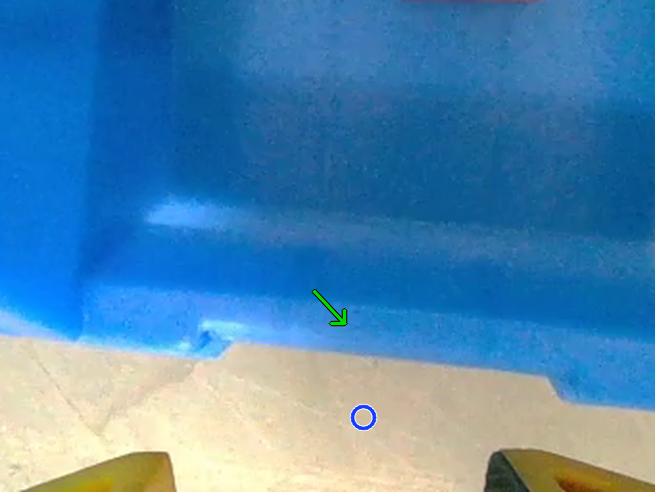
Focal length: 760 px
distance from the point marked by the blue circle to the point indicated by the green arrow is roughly 7.4 centimetres
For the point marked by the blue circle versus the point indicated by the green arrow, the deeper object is the point marked by the blue circle.
